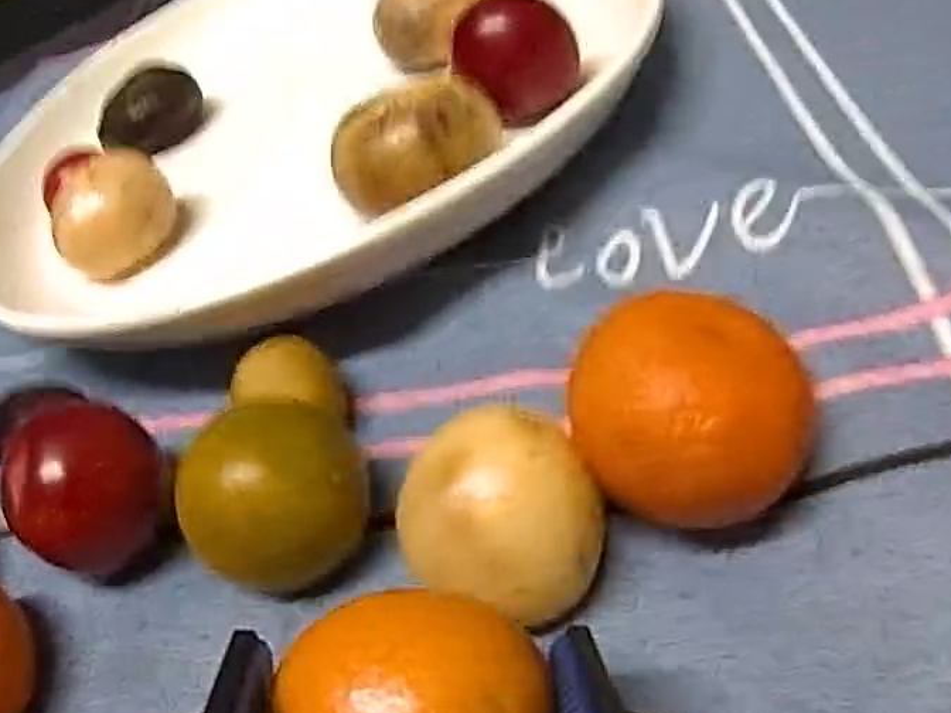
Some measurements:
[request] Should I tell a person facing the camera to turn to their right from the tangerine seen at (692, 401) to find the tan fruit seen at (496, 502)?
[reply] yes
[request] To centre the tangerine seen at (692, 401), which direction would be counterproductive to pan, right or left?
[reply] left
